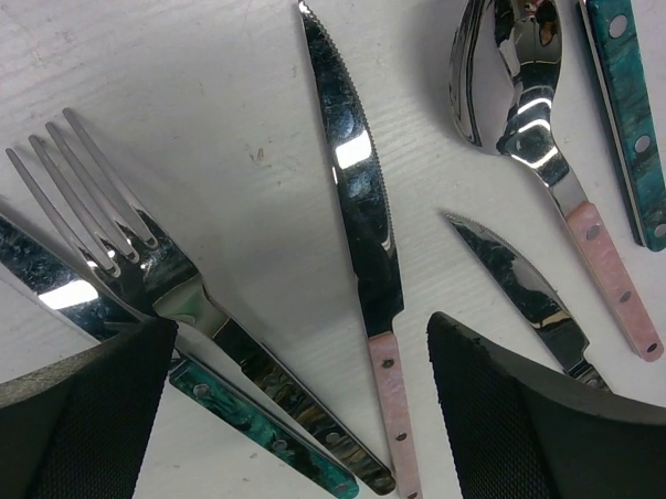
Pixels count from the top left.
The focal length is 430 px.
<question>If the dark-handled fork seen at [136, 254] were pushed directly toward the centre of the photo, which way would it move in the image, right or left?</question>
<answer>Right</answer>
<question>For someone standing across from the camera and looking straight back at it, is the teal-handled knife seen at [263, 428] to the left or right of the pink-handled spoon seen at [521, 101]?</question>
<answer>Right</answer>
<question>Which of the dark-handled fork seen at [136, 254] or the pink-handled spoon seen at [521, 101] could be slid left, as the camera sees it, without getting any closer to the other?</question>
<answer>The dark-handled fork</answer>
